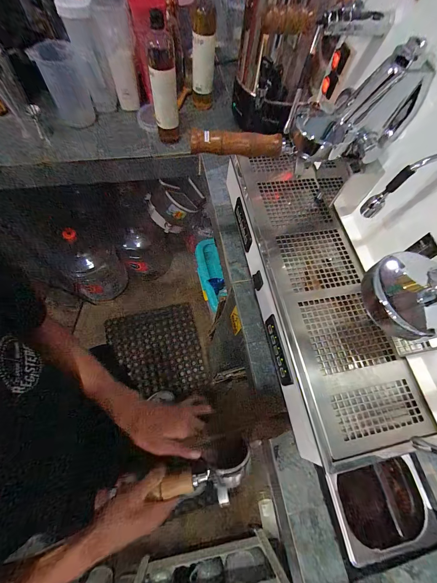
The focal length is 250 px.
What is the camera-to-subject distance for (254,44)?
2.414 ft

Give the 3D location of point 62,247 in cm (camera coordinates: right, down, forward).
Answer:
(-69.5, -19.6, 113.0)

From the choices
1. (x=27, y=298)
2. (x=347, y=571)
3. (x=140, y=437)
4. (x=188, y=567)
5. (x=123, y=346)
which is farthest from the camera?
(x=123, y=346)

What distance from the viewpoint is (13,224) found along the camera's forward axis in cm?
94.7

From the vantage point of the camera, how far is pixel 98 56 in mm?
751

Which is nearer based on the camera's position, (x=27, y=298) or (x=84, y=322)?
(x=27, y=298)

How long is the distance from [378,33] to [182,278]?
136.2cm

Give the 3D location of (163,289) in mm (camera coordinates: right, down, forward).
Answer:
(-349, -12, 1624)

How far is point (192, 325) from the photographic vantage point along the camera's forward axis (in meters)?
1.575

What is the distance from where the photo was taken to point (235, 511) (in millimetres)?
1189

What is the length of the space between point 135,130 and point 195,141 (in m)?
0.596

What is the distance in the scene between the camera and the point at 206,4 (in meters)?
0.736

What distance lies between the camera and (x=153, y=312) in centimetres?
158.2

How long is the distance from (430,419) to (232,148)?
19.57 inches

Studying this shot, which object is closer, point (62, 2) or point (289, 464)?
point (289, 464)

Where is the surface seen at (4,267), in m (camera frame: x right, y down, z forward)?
(-0.945, -0.107, 1.120)

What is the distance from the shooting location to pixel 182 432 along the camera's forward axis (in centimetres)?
37.0

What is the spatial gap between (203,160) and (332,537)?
36.95 inches

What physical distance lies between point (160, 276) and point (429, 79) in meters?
1.470

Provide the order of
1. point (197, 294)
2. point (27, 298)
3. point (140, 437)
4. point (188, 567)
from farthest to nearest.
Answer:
1. point (197, 294)
2. point (27, 298)
3. point (188, 567)
4. point (140, 437)

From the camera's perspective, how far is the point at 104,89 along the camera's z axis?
2.573ft

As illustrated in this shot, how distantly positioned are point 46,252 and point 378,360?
1271 mm

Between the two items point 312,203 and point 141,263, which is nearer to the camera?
point 312,203
